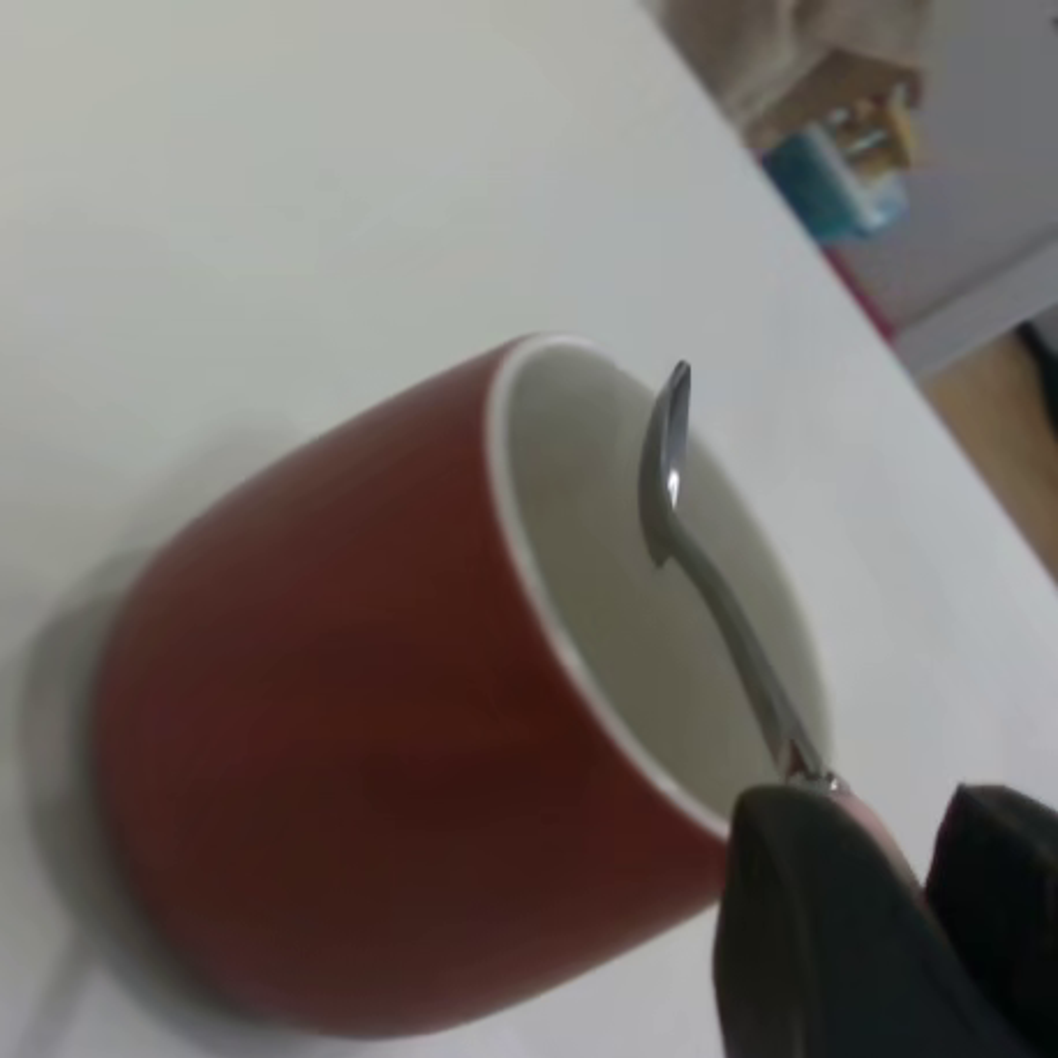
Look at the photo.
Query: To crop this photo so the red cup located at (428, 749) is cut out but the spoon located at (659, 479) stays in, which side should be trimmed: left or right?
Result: Left
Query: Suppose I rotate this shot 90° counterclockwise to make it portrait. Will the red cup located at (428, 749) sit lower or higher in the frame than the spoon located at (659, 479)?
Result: Lower
